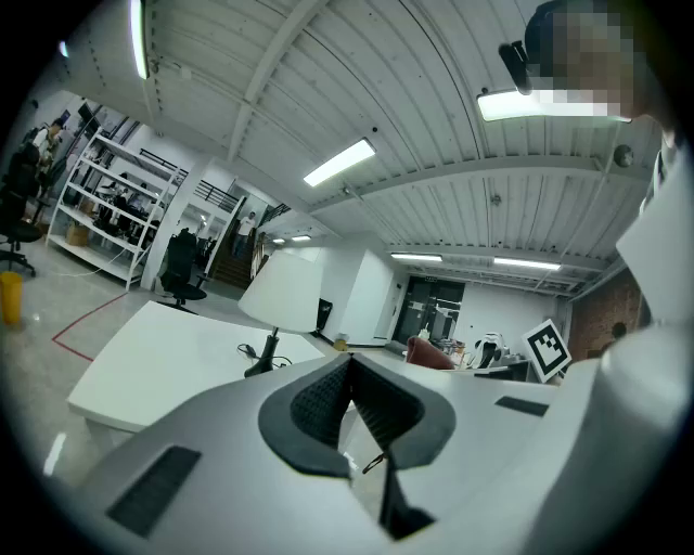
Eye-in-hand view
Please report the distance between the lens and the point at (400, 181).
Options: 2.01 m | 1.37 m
2.01 m
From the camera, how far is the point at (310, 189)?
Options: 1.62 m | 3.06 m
3.06 m
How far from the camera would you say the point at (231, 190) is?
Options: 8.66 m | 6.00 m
6.00 m
